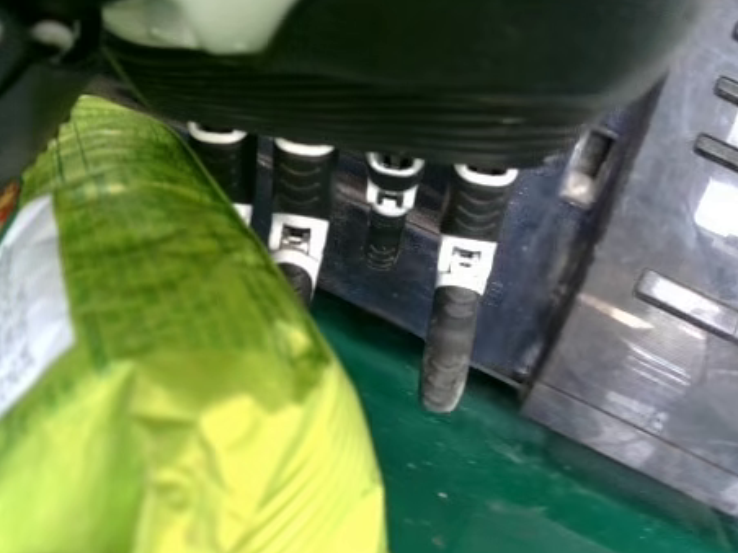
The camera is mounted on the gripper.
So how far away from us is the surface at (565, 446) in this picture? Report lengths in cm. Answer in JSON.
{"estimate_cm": 19.4}
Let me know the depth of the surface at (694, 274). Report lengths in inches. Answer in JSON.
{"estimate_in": 6.2}
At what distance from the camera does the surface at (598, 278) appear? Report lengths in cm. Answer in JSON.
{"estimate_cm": 16.6}
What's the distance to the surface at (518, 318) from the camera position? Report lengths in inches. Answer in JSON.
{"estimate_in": 8.0}
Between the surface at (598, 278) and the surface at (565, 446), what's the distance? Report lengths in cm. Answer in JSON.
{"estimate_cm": 6.3}
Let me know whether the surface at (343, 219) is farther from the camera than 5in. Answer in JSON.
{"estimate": true}
